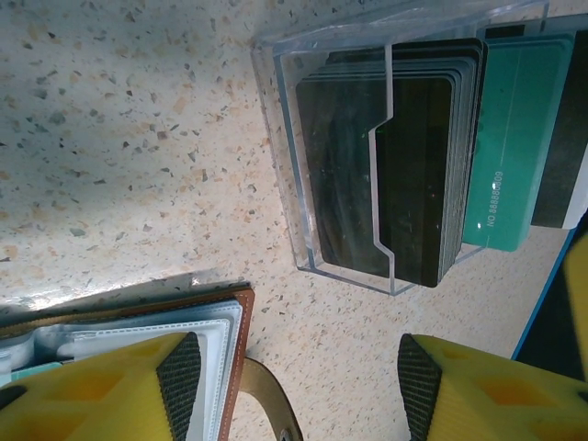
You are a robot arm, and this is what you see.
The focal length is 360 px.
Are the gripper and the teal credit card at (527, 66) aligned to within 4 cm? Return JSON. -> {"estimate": false}
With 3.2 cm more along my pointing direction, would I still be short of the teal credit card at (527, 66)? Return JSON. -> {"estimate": true}
